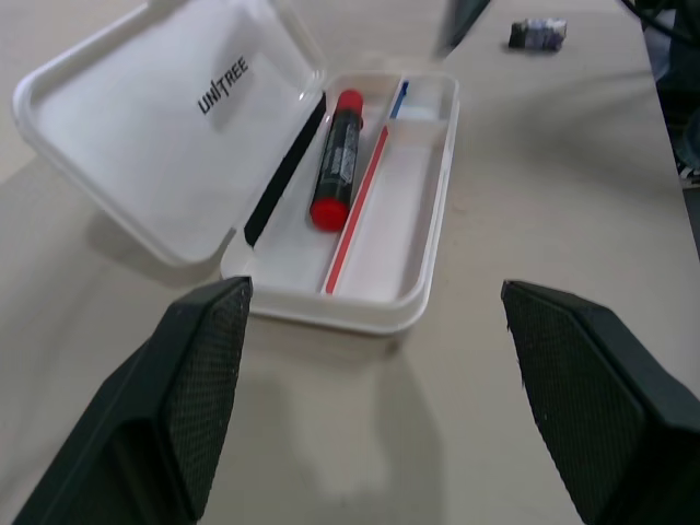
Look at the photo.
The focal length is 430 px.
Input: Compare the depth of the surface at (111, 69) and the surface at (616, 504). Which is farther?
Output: surface at (111, 69)
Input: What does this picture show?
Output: A robot gripper's dark jaws point toward an open white case on a pale table, with a red and black marker inside the case.
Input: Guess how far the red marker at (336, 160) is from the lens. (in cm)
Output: 22.7
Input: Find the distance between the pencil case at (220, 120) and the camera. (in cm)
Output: 20.4
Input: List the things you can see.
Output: Open white case, marker, small dark cylinder, gripper jaws, table, dark cable
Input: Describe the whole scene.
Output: An open white case lies on a pale tabletop, with a marker in one compartment and strips of black, red and blue along its inner edges. Two dark gripper jaws reach in from the bottom of the view. Farther back there is a small dark cylindrical object on the table, and a dark cable shows in the top right corner.
